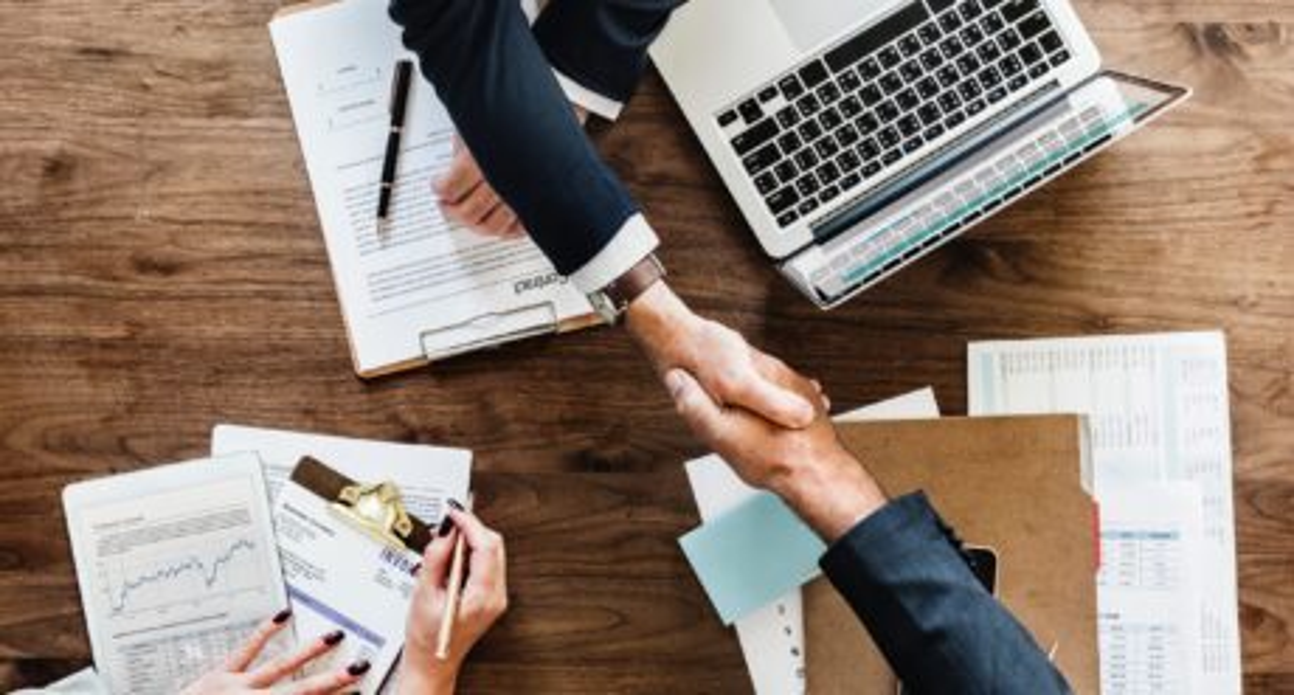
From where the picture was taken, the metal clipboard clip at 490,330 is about 1.83 meters away.
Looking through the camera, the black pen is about 1.83 meters away.
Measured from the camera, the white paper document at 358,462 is 1.84 meters away.
